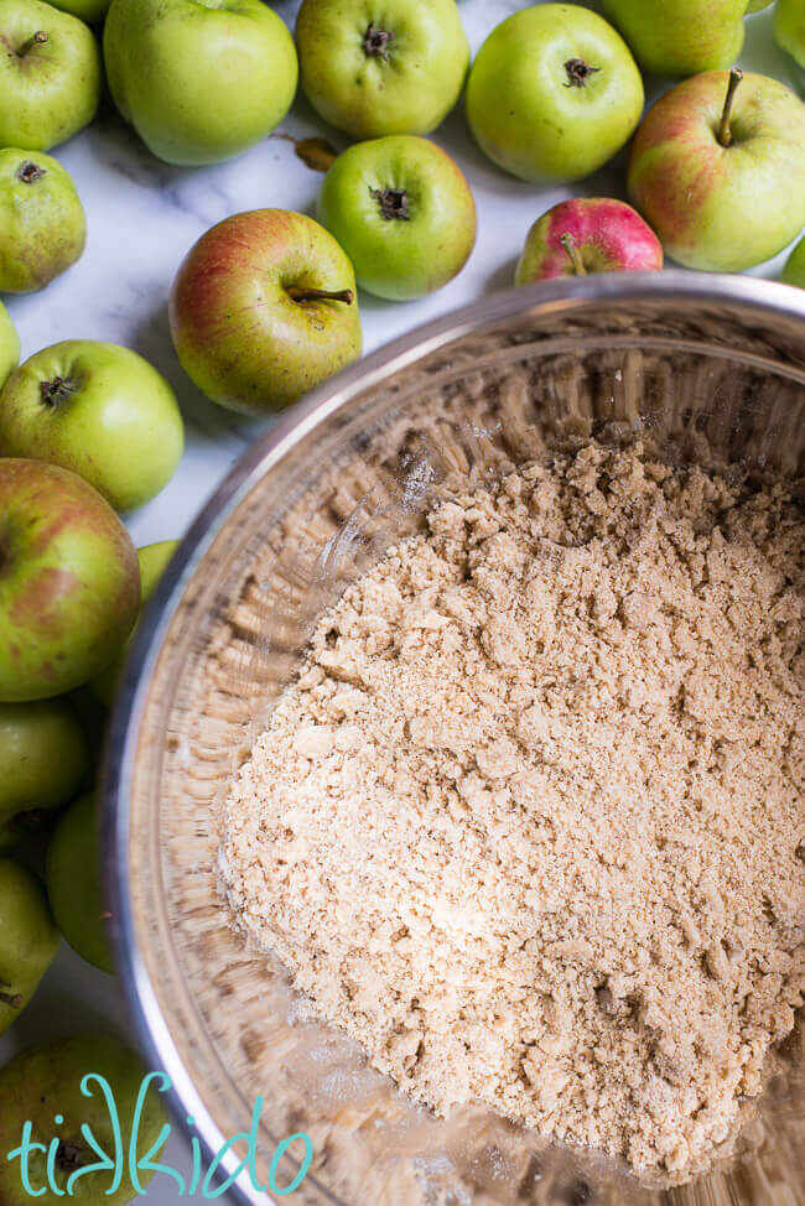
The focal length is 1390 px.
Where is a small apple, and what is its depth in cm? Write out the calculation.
Pixel: (264, 311)
Edges: (229, 407), (296, 214)
Apparent size = √((296 − 229)² + (407 − 214)²) = 204 px
True size ≈ 5.9 cm
Depth = focal length × true size ÷ apparent size = 1390 × 5.9 ÷ 204 = 40.2 cm
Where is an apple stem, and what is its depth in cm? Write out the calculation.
Pixel: (727, 108)
Edges: (722, 145), (736, 67)
Apparent size = √((736 − 722)² + (145 − 67)²) = 79 px
True size ≈ 2.4 cm
Depth = focal length × true size ÷ apparent size = 1390 × 2.4 ÷ 79 = 42.2 cm
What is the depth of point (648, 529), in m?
0.40
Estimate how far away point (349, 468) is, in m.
0.39
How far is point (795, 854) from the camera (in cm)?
39.0
